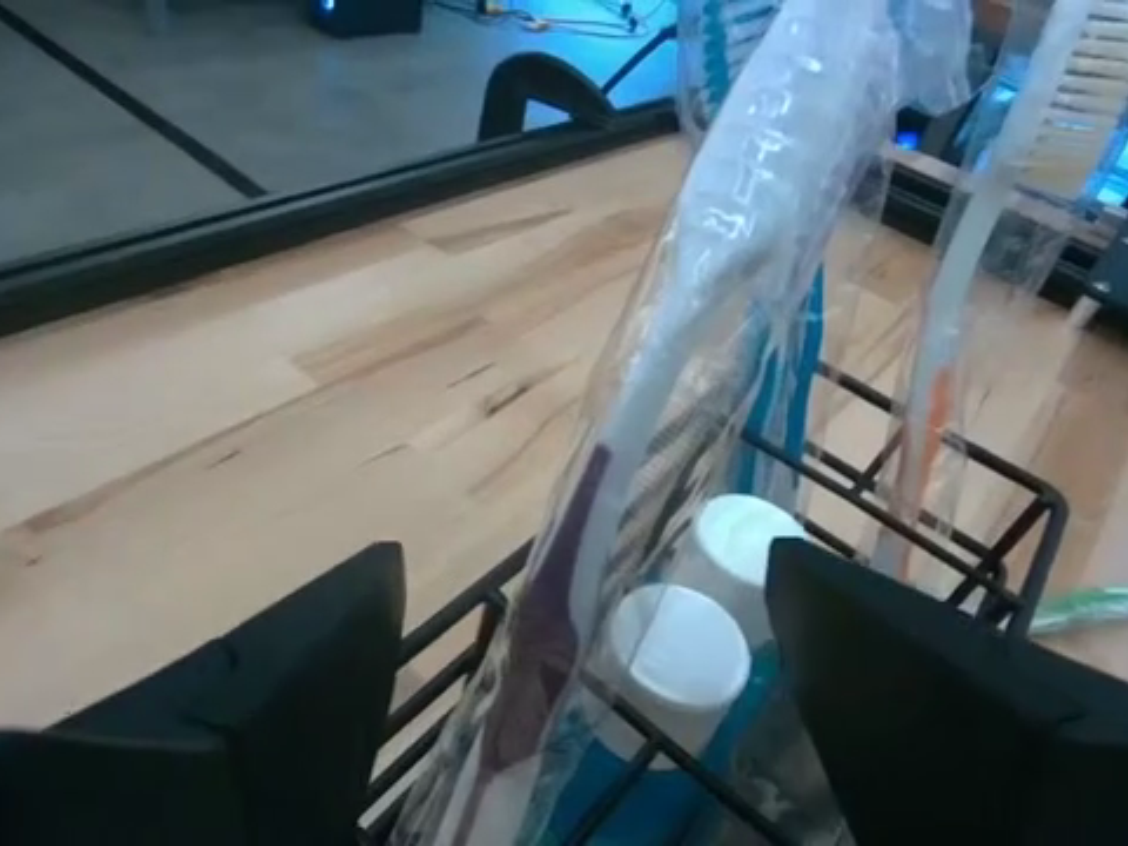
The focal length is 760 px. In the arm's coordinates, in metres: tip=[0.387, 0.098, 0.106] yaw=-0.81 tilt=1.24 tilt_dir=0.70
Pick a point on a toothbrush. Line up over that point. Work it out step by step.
Toothbrush: pixel (1098, 36)
Spot straight below the gripper: (596, 563)
Error right in the picture ≈ 0.070 m
Error up in the picture ≈ 0.062 m
Picture right, in the arm's axes = (cos(yaw), sin(yaw)) = (cos(-0.81), sin(-0.81)) = (0.689, -0.724)
Picture up, in the arm's axes = (-sin(yaw), cos(yaw)) = (0.724, 0.689)
Move = error right × picture right + error up × picture up = 0.070 × (0.689, -0.724) + 0.062 × (0.724, 0.689) = (0.093, -0.008) m
New position = tip + move = (0.387, 0.098) + (0.093, -0.008) = (0.480, 0.090) m
Distance to move = √(0.093² + (-0.008)²) = 0.093 m
Already lined up (within 0.02 m)? 0.093 ≥ 0.02, so no
